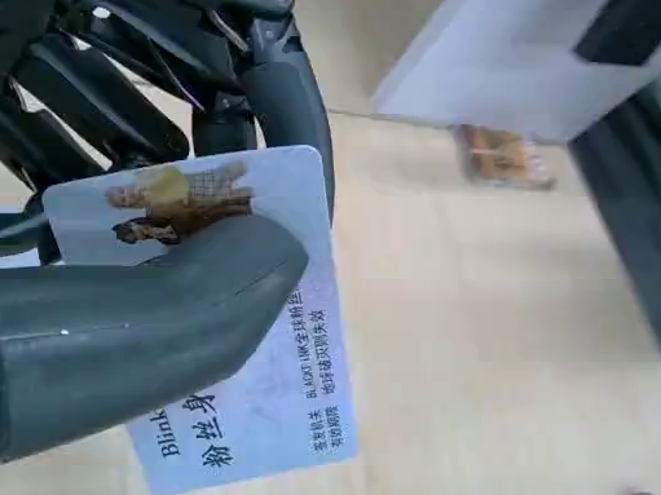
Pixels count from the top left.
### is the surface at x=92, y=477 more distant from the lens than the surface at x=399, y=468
No.

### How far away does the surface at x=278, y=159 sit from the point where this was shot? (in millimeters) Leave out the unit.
122

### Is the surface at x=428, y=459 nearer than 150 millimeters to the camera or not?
No.

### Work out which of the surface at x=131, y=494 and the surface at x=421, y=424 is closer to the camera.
surface at x=131, y=494

